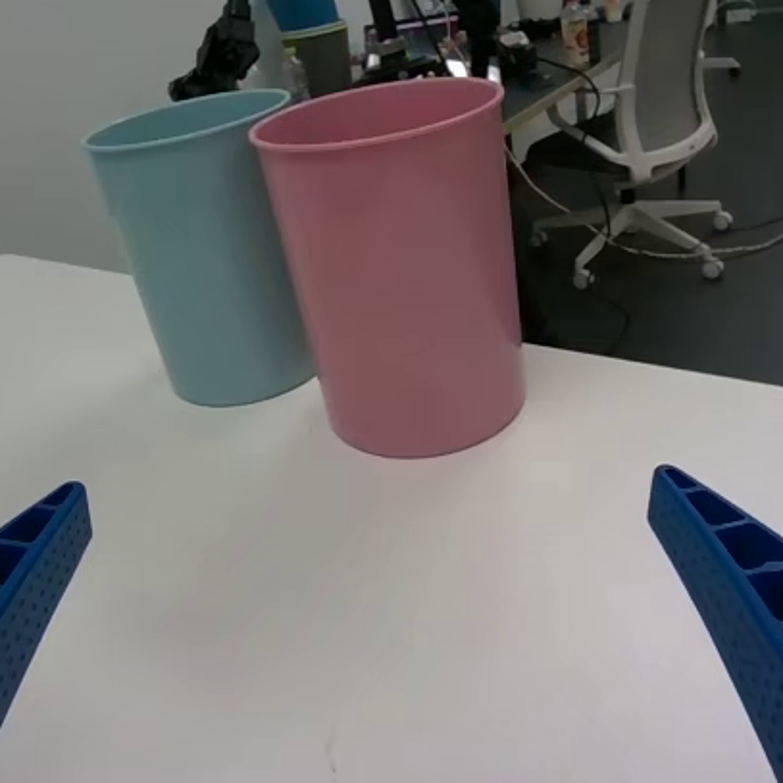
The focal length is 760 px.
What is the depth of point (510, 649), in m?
0.362
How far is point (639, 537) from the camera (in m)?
0.411
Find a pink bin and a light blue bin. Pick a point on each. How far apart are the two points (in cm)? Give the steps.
Pink bin: at (399, 260), depth ≈ 44.5 cm
Light blue bin: at (201, 249), depth ≈ 55.2 cm
Offset in the image plane ≈ 14.0 cm
Depth offset = 55.2 − 44.5 = 10.7 cm
Straight-line distance = √(offset in the image plane² + depth offset²) = √(14.0² + 10.7²) = 17.6 cm
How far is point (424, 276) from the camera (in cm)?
44.9
